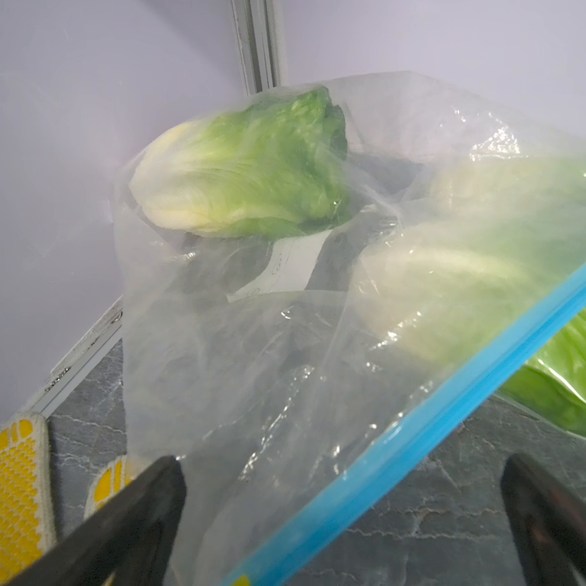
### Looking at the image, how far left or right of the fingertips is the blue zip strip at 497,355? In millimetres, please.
54 to the right

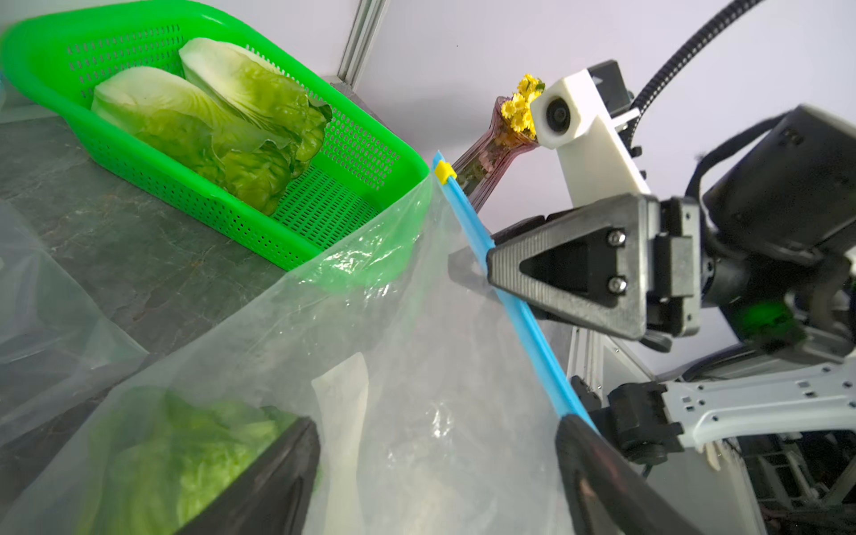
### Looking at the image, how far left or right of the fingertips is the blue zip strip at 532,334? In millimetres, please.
43 to the right

